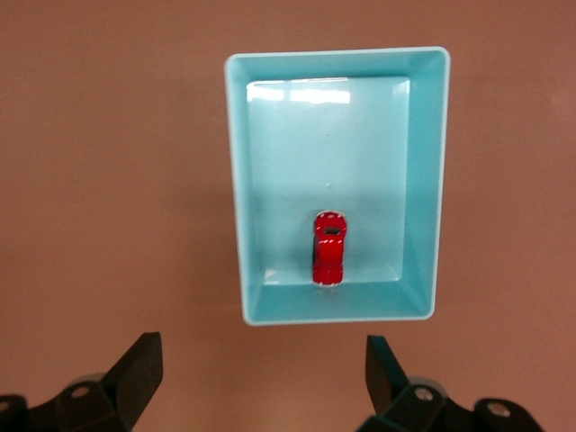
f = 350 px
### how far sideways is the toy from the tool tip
right 68 mm

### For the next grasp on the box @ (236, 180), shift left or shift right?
left

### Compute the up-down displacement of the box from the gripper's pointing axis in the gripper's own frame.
up 74 mm

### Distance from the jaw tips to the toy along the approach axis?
301 mm

